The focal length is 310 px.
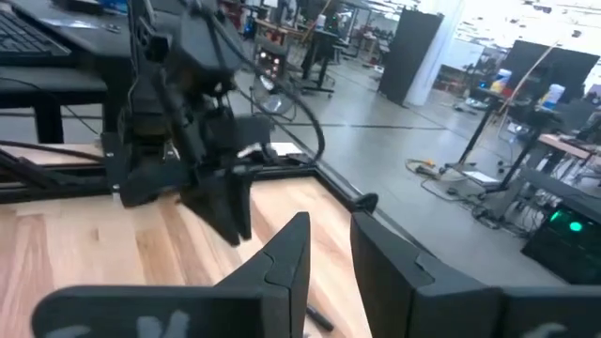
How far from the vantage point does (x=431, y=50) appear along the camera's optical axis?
16.644 feet

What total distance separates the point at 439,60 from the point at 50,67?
5.49 metres

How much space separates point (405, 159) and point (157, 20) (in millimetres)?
3487

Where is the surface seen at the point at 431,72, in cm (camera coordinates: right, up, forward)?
(221.9, 167.3, 520.3)

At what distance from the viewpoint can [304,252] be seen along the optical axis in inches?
3.08

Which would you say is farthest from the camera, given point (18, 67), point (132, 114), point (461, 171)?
point (461, 171)

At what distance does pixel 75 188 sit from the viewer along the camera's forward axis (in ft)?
1.49

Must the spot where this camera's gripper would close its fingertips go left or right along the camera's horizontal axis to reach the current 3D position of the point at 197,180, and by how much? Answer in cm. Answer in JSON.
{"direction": "left", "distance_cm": 11.1}

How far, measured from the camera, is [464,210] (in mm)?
2773

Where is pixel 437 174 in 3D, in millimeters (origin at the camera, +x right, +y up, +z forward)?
(1480, -41, 3333)

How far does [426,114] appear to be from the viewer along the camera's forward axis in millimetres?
5397

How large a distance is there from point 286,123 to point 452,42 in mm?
3289

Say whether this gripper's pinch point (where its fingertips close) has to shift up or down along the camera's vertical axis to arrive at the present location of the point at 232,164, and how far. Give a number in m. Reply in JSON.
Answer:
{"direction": "up", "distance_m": 0.024}

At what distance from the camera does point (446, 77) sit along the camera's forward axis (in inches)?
209.09

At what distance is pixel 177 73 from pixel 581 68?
3.36m

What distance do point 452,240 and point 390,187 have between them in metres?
0.70

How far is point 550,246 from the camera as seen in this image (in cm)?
230.8

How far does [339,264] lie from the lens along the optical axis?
49.1cm

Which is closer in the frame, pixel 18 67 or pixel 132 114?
pixel 132 114

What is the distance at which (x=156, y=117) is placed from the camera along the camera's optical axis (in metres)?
0.47

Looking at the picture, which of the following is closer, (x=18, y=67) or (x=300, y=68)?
(x=18, y=67)

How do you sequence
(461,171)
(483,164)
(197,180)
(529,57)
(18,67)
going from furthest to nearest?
(483,164) → (461,171) → (529,57) → (18,67) → (197,180)

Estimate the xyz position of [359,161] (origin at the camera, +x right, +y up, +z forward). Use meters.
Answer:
(0.579, 0.095, 3.092)

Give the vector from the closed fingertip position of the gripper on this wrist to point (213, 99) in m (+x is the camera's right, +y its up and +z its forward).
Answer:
(-0.098, 0.089, 0.194)

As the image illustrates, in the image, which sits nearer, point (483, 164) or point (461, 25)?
point (483, 164)

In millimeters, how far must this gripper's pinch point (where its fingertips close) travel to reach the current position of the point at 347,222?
508

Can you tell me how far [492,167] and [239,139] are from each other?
12.919 ft
